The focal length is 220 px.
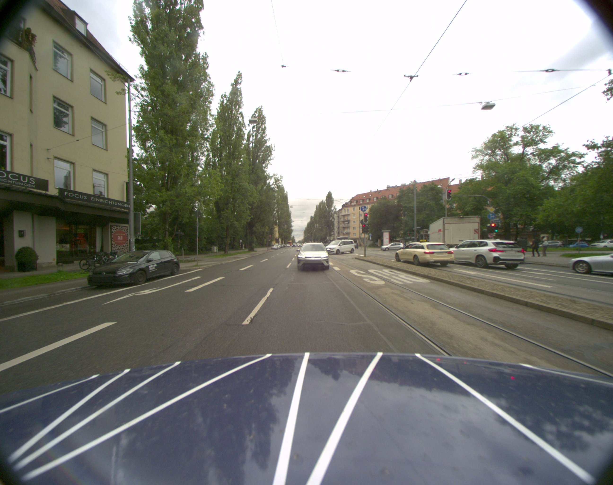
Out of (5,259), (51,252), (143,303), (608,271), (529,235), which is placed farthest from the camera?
(529,235)

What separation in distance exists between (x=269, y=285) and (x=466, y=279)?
26.6 ft

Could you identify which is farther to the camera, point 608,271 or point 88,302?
point 608,271

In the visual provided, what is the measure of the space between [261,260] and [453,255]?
15814mm

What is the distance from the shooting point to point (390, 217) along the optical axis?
53742 millimetres

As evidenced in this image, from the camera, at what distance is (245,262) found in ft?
67.3

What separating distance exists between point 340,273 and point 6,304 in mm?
11856

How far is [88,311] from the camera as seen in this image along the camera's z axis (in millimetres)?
5972

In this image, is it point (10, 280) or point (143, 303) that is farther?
point (10, 280)

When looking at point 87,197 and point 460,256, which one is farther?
point 87,197

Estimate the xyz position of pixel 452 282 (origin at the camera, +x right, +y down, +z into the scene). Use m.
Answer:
(5.05, 1.32, 7.53)

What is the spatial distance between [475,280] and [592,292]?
2.85m

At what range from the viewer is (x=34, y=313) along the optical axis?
5903mm

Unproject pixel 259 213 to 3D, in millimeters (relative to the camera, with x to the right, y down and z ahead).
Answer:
(-9006, -5908, 39970)

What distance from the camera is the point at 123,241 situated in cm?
2050

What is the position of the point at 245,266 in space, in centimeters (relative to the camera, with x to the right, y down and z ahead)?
(-468, 164, 1629)

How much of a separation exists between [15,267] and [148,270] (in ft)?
33.6

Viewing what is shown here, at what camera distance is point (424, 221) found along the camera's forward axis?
49166 mm

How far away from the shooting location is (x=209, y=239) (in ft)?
126

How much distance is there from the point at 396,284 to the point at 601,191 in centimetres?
2485

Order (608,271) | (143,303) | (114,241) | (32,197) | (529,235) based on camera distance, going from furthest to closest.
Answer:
(529,235), (114,241), (32,197), (608,271), (143,303)

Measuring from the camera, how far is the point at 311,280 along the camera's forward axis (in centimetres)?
947

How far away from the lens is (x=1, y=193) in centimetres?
1109
